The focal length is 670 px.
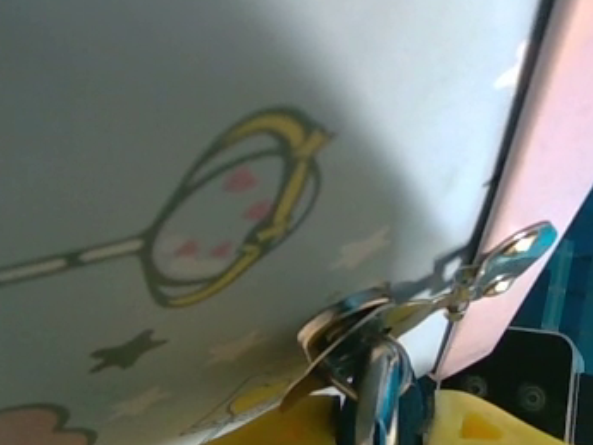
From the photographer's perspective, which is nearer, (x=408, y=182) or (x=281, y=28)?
(x=281, y=28)

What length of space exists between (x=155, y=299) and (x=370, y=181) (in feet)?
0.064

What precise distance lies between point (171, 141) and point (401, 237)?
3.2cm

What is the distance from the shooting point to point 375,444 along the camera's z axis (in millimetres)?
67

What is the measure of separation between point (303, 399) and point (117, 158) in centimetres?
5.8

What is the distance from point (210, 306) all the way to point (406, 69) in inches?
1.16

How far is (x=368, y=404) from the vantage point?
68mm

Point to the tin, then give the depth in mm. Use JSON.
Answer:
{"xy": [167, 36], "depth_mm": 32}

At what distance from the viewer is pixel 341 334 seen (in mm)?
76

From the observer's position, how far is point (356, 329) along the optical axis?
7.5cm

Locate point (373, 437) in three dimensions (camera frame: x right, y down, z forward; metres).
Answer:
(0.008, 0.021, 0.066)

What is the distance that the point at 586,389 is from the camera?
0.204 m

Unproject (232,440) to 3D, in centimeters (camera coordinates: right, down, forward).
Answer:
(-0.7, 2.5, 8.0)

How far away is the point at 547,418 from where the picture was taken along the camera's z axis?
0.200 meters

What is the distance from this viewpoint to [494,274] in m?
0.082

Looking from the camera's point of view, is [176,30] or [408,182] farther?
[408,182]

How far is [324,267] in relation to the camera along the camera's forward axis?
0.064 metres
